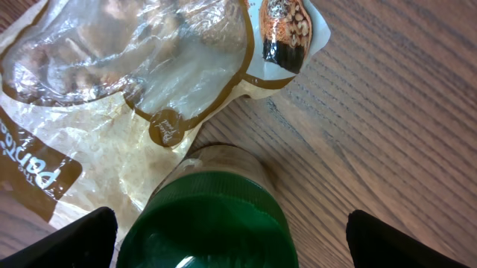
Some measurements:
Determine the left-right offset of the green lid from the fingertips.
0.008 metres to the left
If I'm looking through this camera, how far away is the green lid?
0.081 metres
